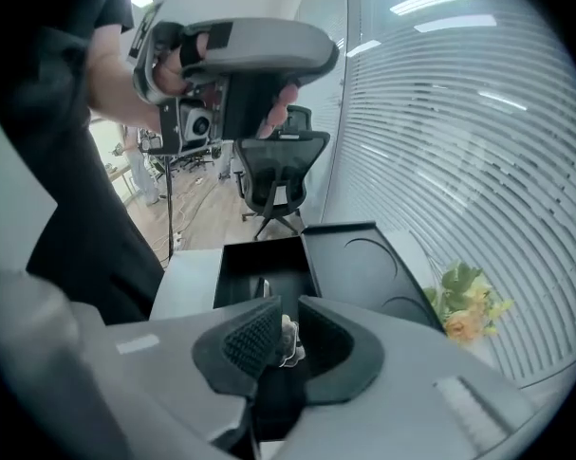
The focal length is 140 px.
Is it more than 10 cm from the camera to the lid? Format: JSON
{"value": true}
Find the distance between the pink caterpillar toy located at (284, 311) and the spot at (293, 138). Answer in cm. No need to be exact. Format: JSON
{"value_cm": null}
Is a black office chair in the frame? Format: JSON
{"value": true}
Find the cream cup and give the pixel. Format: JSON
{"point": null}
